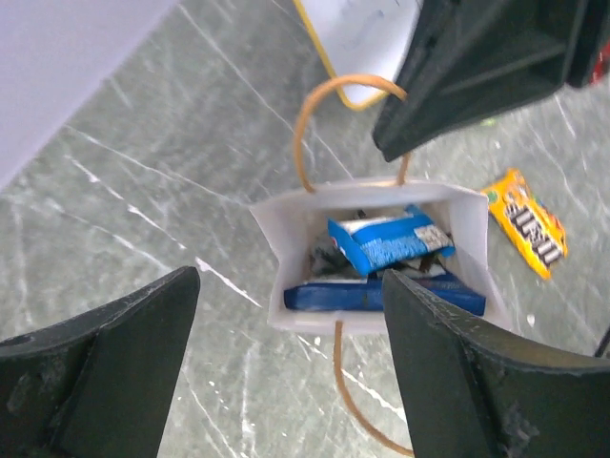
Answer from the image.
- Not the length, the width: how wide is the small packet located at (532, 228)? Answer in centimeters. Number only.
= 5.2
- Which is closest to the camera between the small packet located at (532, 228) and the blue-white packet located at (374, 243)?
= blue-white packet
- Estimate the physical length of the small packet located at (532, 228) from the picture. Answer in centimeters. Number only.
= 10.9
